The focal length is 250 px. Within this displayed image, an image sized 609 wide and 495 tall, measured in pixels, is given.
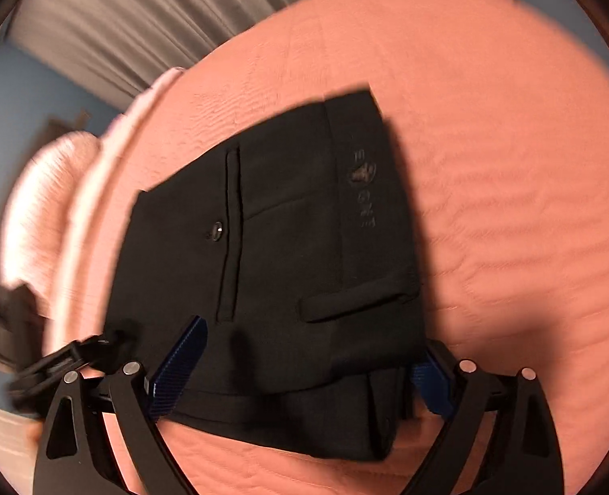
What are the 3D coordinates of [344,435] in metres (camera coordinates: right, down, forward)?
(0.020, 0.092, 0.094)

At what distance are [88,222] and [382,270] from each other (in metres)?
0.75

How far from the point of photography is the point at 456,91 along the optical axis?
0.17m

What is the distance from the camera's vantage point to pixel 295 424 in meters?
0.11

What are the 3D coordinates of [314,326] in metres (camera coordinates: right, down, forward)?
(0.005, 0.039, 0.118)

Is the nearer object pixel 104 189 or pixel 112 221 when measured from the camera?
pixel 112 221

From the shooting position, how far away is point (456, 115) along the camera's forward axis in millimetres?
158

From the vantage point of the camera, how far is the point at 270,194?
0.541ft

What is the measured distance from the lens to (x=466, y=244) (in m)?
0.13

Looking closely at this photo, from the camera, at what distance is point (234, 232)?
0.17 meters

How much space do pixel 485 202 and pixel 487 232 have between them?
0.072ft

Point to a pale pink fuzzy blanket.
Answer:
(50,193)

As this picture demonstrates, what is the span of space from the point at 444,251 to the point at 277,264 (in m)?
0.10

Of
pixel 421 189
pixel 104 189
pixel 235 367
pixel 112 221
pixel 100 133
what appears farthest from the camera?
pixel 100 133

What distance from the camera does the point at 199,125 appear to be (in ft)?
1.22

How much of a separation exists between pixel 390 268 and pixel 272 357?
0.247 feet

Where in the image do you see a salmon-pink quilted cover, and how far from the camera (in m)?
(500, 153), 0.131 m

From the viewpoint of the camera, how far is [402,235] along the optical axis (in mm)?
113

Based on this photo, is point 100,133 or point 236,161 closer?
point 236,161
